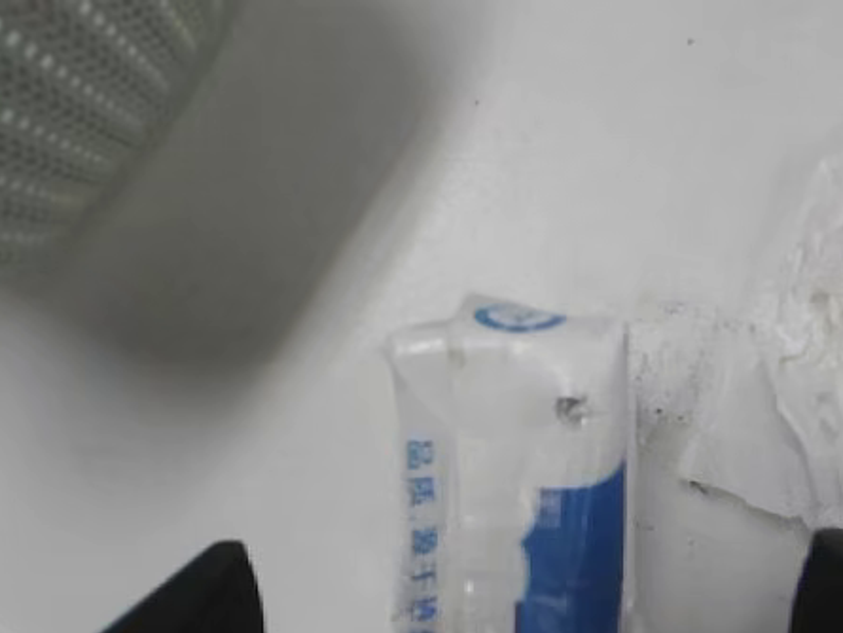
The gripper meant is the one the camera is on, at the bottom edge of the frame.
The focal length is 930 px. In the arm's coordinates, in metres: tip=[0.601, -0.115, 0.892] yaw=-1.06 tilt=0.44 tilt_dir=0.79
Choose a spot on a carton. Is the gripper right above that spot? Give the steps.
Carton: at (508, 607)
Where the gripper would land: (536, 603)
Error right in the image: about -0.004 m
Error up in the image: about -0.001 m
Image right, in the arm's axes = (cos(yaw), sin(yaw)) = (cos(-1.06), sin(-1.06)) = (0.489, -0.872)
Image up, in the arm's axes = (-sin(yaw), cos(yaw)) = (0.872, 0.489)
Move = error right * image right + error up * image up = -0.004 * (0.489, -0.872) + (-0.001) * (0.872, 0.489) = (-0.003, 0.003) m
Target = tip + move = (0.601, -0.115) + (-0.003, 0.003) = (0.598, -0.112) m
Distance to move = sqrt((-0.003)^2 + 0.003^2) = 0.004 m
Lined up (within 0.02 m)? 0.004 < 0.02, so yes
